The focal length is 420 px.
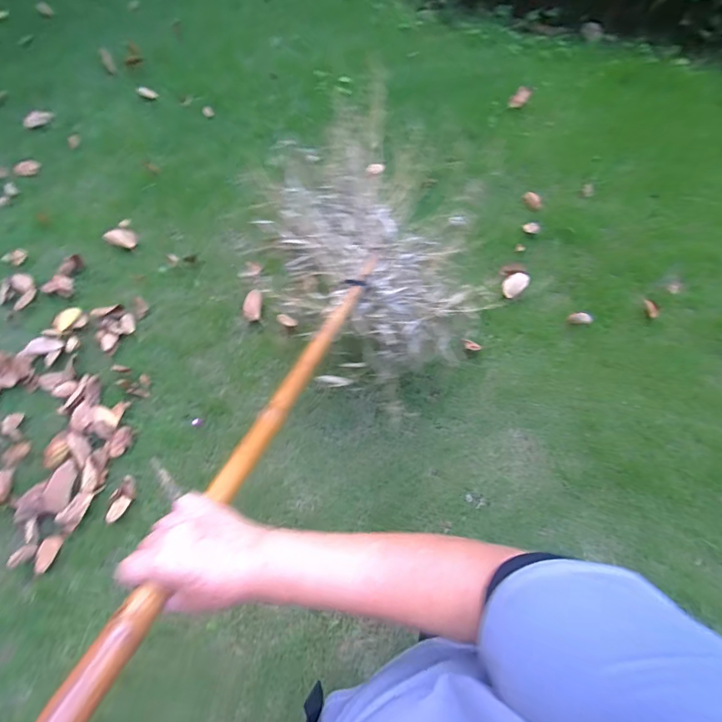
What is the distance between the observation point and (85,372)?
4.606 ft

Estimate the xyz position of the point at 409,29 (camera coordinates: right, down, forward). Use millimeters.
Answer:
(253, -1750, 2215)

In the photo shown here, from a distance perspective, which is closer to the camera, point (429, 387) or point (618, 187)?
point (429, 387)

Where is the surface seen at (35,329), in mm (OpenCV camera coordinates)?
(-1200, -116, 1547)

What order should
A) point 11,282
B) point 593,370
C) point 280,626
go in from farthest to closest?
point 11,282 > point 593,370 > point 280,626

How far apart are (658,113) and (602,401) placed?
53.93 inches

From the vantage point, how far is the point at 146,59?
2.24m

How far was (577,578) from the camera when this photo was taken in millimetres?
241

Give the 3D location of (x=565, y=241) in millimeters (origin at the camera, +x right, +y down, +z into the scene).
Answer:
(748, -439, 1539)

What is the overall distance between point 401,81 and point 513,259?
3.800 feet

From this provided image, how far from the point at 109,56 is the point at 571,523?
2.93m

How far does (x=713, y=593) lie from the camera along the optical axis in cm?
109.2

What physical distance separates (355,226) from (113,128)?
1672mm

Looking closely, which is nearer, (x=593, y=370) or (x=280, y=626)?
(x=280, y=626)

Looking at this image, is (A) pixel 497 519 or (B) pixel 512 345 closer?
(A) pixel 497 519

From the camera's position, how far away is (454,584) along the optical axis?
0.31 metres

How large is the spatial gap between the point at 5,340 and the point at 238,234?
92.3cm

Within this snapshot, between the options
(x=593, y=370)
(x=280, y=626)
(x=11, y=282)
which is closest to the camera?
(x=280, y=626)

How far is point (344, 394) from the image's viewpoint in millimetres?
1356

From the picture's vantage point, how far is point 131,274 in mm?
1669

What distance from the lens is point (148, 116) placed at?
2.06 meters

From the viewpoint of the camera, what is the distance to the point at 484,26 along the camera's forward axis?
2.17 m

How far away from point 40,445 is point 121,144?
143.6 centimetres
